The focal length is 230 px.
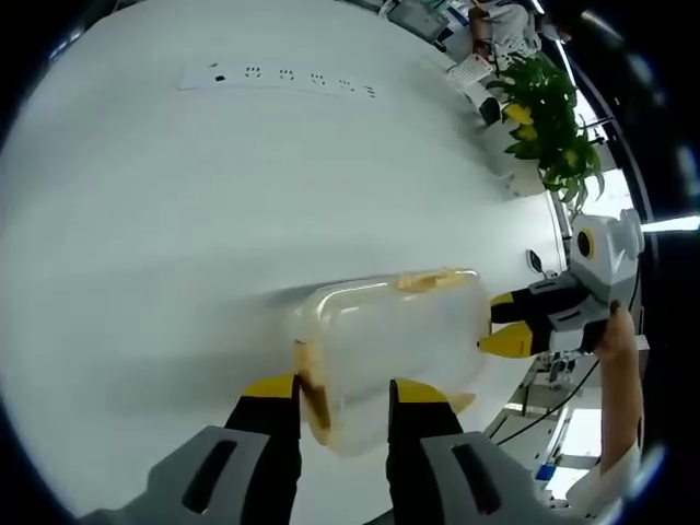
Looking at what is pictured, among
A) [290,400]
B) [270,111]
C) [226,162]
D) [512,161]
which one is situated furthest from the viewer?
[512,161]

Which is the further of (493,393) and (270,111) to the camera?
(493,393)

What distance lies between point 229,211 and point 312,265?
81mm

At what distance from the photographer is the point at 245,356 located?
0.152 m

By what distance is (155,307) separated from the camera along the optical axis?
123mm

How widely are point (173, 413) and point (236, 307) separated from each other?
0.106 m

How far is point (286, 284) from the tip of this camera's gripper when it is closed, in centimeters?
7.8

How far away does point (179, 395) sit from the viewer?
12.0cm

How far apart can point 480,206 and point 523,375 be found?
0.420 m

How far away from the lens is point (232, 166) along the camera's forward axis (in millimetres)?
164

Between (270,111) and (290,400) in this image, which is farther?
(270,111)

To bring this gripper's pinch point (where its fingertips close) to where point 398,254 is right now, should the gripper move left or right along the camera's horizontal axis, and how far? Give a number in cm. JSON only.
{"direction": "right", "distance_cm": 5.6}

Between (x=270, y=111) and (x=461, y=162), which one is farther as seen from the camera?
(x=461, y=162)

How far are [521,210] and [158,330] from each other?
74.8 cm

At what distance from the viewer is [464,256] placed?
29.4cm

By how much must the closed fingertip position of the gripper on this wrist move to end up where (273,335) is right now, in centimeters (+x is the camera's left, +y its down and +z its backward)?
(5.2, -0.2, -4.1)

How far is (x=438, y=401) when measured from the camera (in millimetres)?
78

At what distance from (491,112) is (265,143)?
2.086 feet

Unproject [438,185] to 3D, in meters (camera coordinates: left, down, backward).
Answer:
(-0.128, -0.119, -0.289)

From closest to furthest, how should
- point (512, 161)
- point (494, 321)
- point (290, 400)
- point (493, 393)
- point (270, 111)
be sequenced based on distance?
point (290, 400) → point (270, 111) → point (494, 321) → point (493, 393) → point (512, 161)

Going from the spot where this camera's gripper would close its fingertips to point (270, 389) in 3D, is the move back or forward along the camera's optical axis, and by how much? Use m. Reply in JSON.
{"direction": "back", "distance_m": 0.037}

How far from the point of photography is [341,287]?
7.53 inches

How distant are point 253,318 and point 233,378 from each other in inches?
1.96

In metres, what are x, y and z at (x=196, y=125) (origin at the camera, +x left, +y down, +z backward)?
(0.139, -0.135, -0.148)

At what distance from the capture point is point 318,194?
0.653 ft

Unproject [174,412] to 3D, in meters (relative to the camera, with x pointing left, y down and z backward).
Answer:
(0.131, 0.108, -0.114)

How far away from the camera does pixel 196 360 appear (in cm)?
13.3
